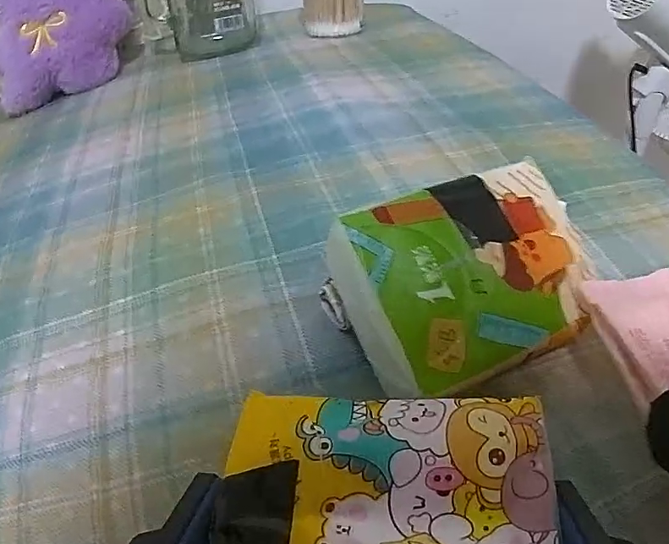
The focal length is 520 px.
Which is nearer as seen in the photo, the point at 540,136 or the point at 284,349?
the point at 284,349

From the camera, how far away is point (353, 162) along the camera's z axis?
25.1 centimetres

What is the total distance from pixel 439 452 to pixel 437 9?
1.928 ft

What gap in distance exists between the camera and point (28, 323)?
0.618 ft

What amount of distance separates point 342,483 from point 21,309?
0.169 metres

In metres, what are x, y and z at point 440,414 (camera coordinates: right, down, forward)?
(0.023, 0.031, 0.110)

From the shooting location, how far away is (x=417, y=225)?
13.8 cm

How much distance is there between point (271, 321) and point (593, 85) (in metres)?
0.704

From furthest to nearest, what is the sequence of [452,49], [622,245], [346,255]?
[452,49] > [622,245] > [346,255]

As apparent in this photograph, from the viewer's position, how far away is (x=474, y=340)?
0.130 meters

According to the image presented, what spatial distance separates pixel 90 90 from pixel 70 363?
1.094 ft

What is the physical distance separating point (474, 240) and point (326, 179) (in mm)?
115

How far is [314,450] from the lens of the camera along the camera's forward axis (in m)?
0.107

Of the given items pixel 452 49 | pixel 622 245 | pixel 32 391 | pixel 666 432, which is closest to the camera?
pixel 666 432

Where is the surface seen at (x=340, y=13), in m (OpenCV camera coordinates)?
(0.001, -0.234, 0.429)

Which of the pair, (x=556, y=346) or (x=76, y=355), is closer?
(x=556, y=346)

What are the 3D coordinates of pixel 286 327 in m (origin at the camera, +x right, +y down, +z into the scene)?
(-0.016, 0.018, 0.172)

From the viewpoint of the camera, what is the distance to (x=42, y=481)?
0.134 metres

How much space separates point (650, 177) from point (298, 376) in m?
0.208

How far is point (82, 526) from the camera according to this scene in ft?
0.401

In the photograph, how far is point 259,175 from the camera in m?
0.250

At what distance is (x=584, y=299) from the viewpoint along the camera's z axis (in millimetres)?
137

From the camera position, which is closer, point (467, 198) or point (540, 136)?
point (467, 198)
